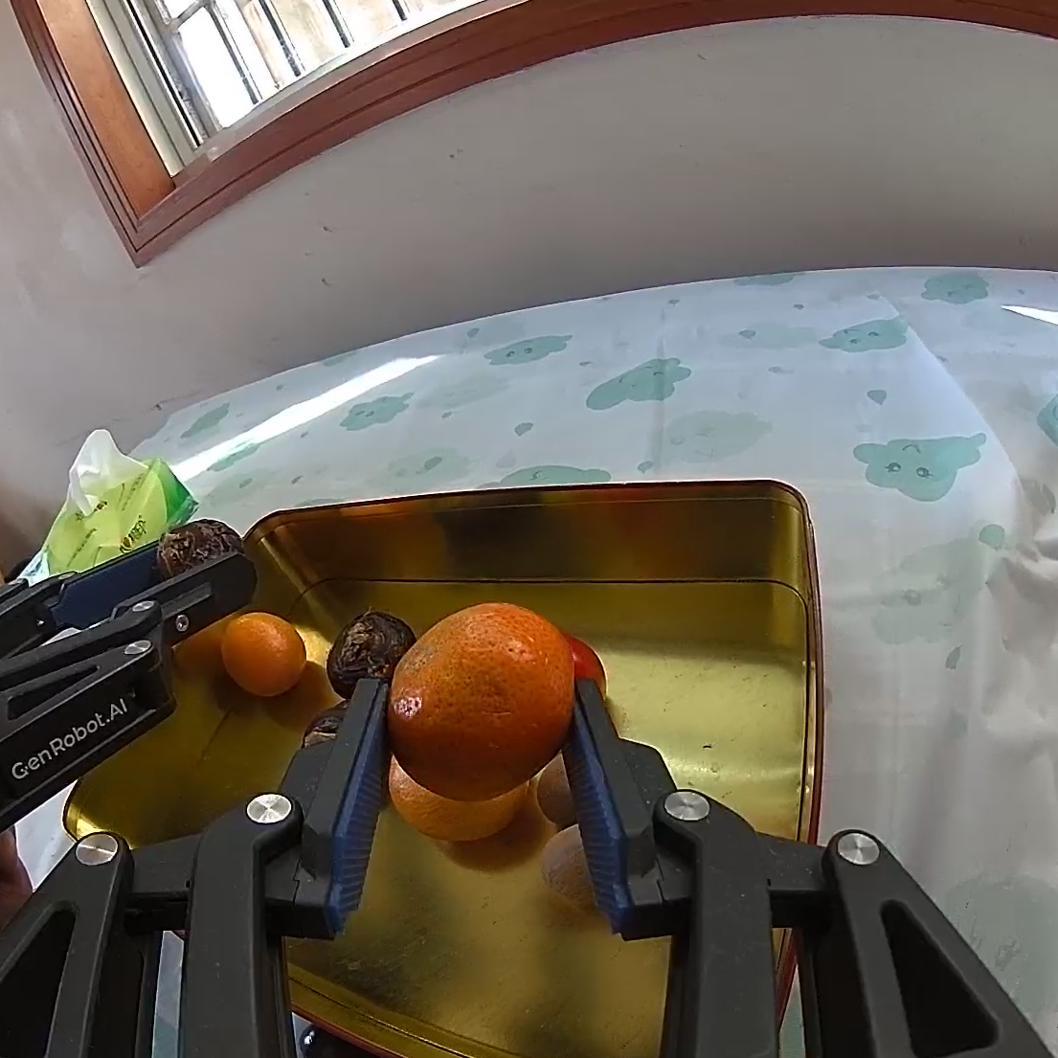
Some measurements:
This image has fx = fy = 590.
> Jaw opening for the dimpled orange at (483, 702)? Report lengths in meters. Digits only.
0.035
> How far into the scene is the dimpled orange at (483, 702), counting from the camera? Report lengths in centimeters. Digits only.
10.2
